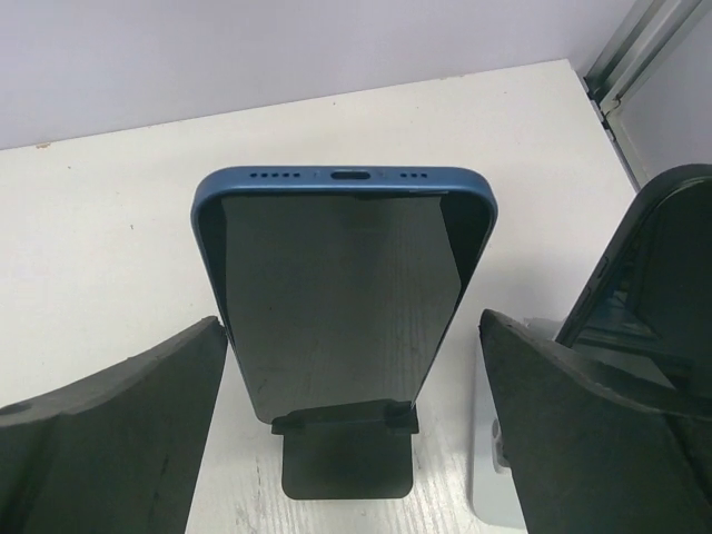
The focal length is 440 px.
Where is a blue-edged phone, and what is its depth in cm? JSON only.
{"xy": [339, 267], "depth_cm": 11.2}
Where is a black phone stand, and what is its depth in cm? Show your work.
Pixel: (347, 451)
Edge pixels: (283, 454), (410, 448)
Span in pixels = √((410 − 283)² + (454 − 448)²) = 127 px
Physical span ≈ 7.0 cm
Depth = focal length × physical span ÷ span in pixels = 440 × 7.0 ÷ 127 = 24.3 cm
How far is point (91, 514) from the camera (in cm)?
7.5
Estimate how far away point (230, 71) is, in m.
0.29
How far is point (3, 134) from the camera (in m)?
0.29
